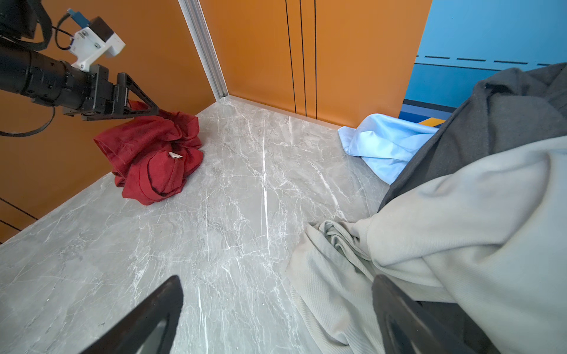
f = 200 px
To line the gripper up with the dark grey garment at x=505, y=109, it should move 261mm right and 44mm up.
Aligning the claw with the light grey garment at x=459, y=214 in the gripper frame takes 160mm right and 21mm down.
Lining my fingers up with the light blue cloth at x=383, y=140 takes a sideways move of 186mm right.
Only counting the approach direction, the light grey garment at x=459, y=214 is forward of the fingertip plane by 74mm.
